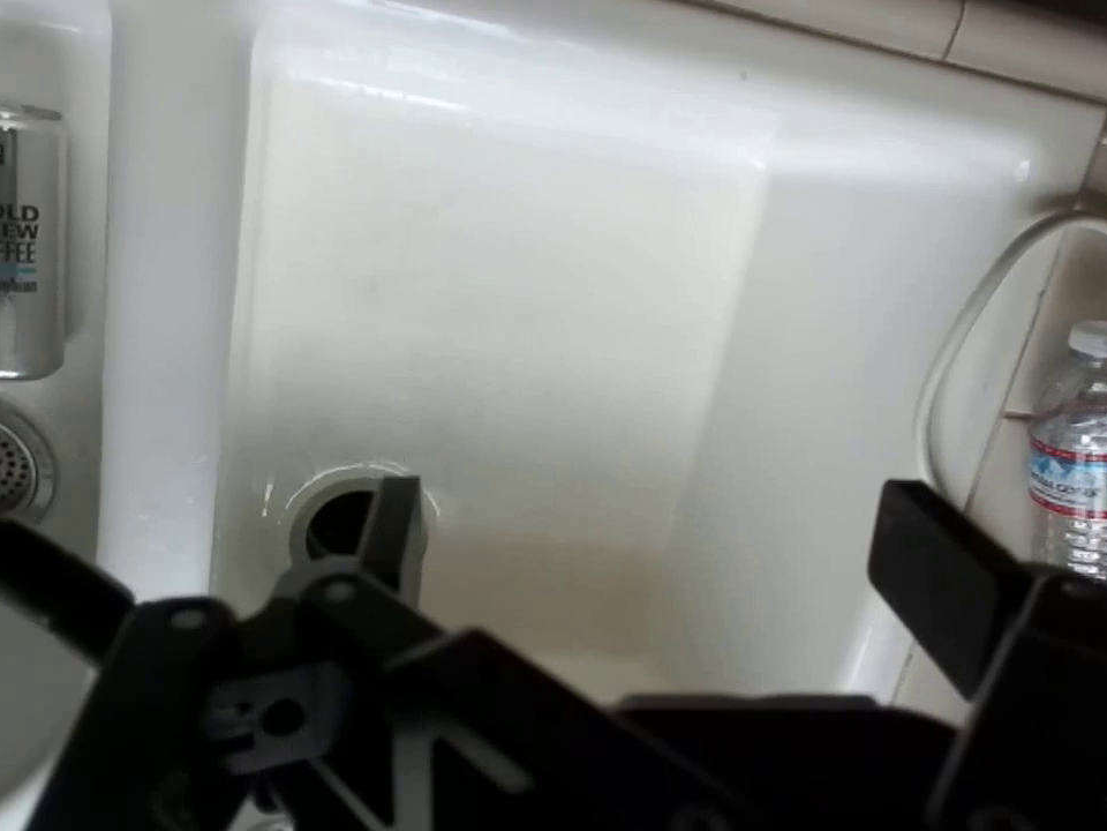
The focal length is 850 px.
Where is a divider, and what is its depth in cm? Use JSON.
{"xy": [166, 289], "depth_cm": 41.8}
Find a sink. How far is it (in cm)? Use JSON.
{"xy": [546, 323], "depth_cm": 68.0}
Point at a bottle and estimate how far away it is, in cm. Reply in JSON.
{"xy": [1100, 450], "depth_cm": 47.2}
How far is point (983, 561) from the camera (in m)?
0.126
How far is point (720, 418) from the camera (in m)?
0.716
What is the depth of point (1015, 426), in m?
0.505
